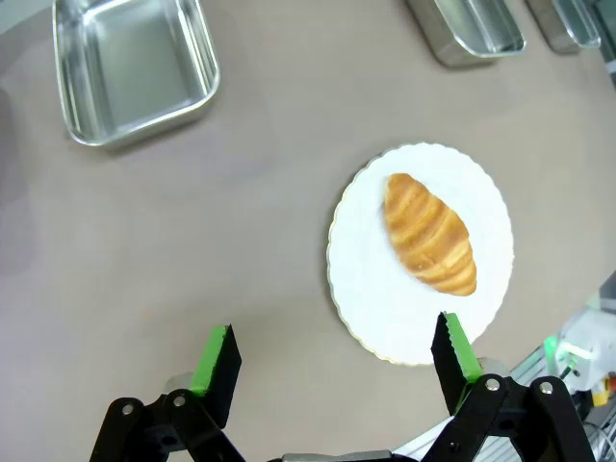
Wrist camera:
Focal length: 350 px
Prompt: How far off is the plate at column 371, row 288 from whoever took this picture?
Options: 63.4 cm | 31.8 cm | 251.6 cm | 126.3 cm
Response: 31.8 cm

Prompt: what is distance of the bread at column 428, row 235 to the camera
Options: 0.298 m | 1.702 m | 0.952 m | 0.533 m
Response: 0.298 m

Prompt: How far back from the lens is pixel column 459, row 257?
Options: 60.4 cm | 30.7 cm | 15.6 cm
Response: 30.7 cm

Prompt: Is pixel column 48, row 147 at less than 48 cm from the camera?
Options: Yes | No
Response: Yes

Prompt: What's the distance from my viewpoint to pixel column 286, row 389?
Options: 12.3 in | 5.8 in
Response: 12.3 in

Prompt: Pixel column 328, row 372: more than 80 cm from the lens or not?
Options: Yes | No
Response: No

